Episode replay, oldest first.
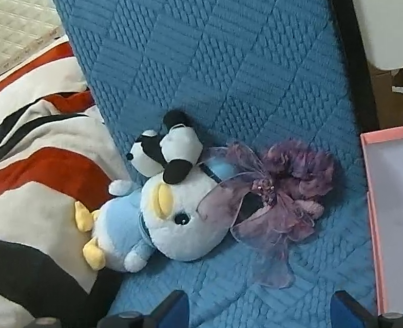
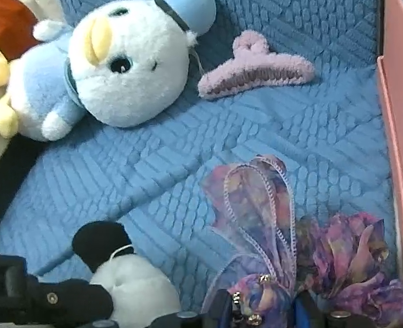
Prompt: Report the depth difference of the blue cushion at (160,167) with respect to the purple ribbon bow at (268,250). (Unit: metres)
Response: 0.201m

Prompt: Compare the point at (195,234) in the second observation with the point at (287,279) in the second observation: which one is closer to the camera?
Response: The point at (287,279) in the second observation

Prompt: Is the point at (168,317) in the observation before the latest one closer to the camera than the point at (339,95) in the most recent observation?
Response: Yes

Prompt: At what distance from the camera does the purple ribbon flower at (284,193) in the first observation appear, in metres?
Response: 0.467m

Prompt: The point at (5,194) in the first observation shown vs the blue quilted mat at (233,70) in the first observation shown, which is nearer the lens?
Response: The blue quilted mat at (233,70) in the first observation shown

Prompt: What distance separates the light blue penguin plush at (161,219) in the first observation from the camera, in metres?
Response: 0.477m

